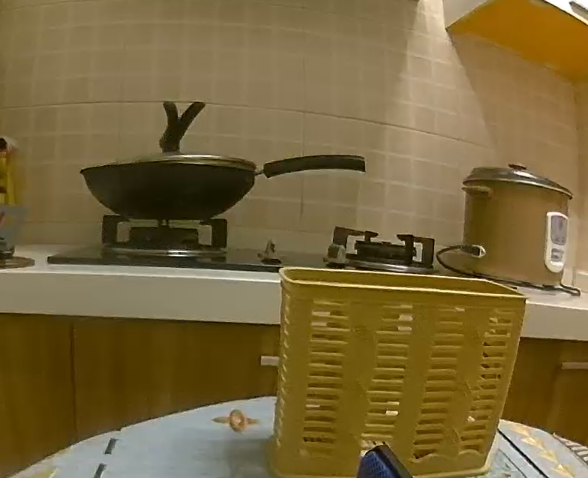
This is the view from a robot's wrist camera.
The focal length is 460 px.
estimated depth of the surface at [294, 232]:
113 centimetres
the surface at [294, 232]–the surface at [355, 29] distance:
58 centimetres
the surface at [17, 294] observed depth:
45 centimetres
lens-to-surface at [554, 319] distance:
61 centimetres
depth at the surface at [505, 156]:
126 centimetres
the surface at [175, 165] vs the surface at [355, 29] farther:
the surface at [355, 29]
